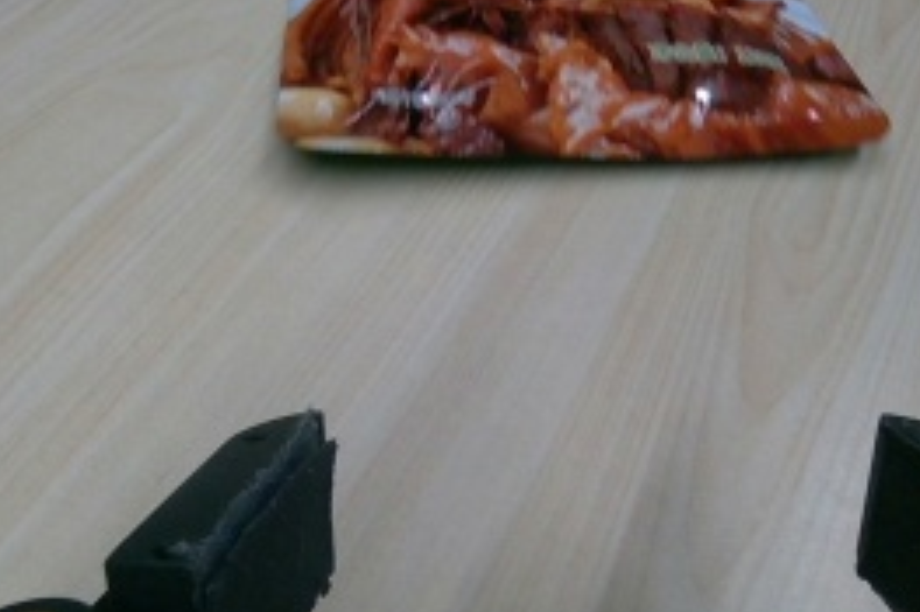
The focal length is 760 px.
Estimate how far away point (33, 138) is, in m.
0.186
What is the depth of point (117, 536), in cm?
13.9
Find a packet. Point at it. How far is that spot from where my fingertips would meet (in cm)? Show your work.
Where the fingertips would meet: pixel (596, 463), depth ≈ 11.4 cm
Packet: pixel (564, 75), depth ≈ 19.4 cm
Ahead = object depth - fingertip depth = 19.4 - 11.4 = 8.0 cm
Right of the fingertips ≈ -0.1 cm
Down from the fingertips ≈ -9.4 cm
Straight-line distance = √(ahead² + right² + down²) = √(8.0² + (-0.1)² + (-9.4)²) = 12.3 cm
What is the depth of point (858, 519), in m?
0.155
